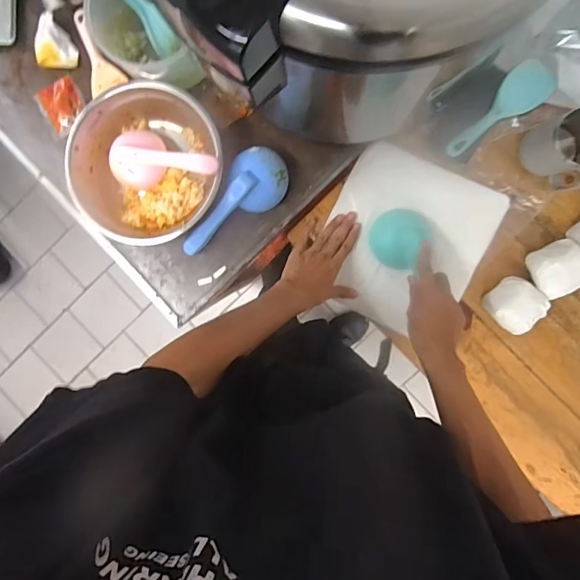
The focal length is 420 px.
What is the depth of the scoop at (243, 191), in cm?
64.1
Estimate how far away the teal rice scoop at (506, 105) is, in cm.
65.3
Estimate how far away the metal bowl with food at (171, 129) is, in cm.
64.6
